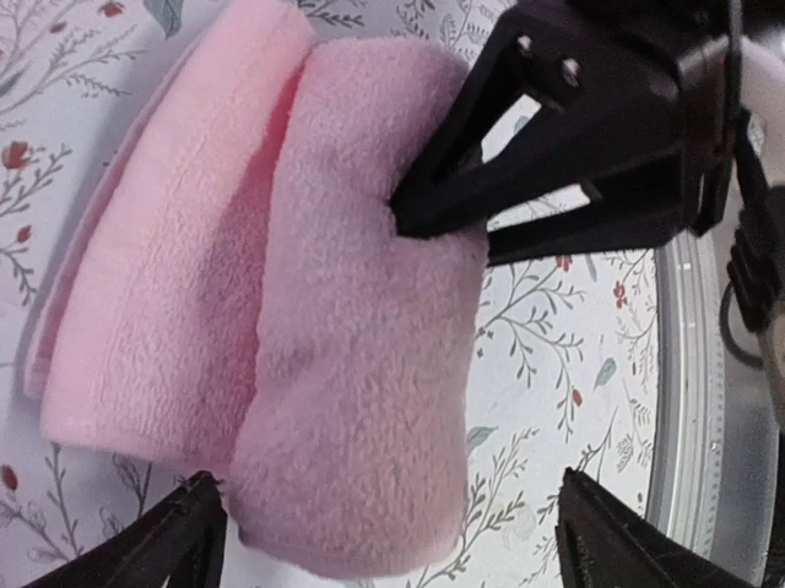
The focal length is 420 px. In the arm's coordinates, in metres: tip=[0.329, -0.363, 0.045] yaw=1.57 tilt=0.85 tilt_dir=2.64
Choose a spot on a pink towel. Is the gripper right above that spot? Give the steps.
Pink towel: at (357, 317)
Where the gripper would land: (390, 499)
Error right in the image ≈ -0.012 m
Error up in the image ≈ 0.044 m
Image right, in the arm's axes = (cos(yaw), sin(yaw)) = (cos(1.57), sin(1.57)) = (0.001, 1.000)
Image up, in the arm's axes = (-sin(yaw), cos(yaw)) = (-1.000, 0.001)
Move = error right * image right + error up * image up = -0.012 * (0.001, 1.000) + 0.044 * (-1.000, 0.001) = (-0.044, -0.012) m
Target = tip + move = (0.329, -0.363) + (-0.044, -0.012) = (0.285, -0.375) m
Length of the move = sqrt((-0.044)^2 + (-0.012)^2) = 0.046 m
Lined up (within 0.02 m)? 0.046 >= 0.02, so no
